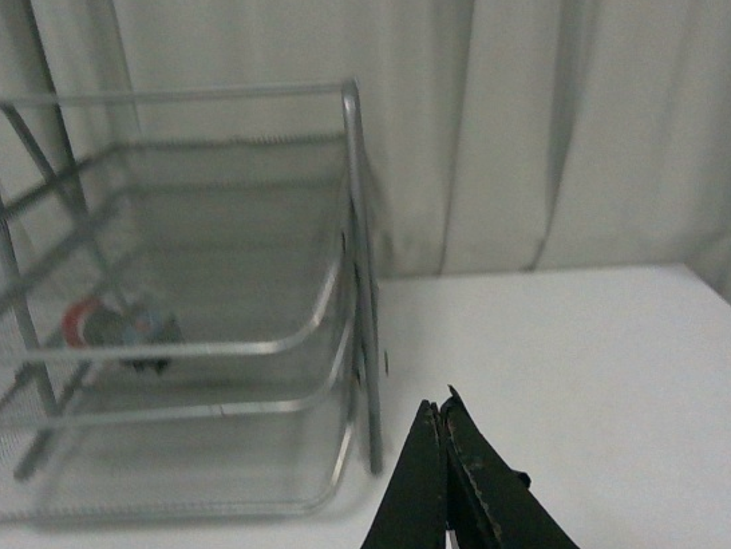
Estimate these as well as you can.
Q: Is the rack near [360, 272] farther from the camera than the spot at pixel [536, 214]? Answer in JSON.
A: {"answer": false}
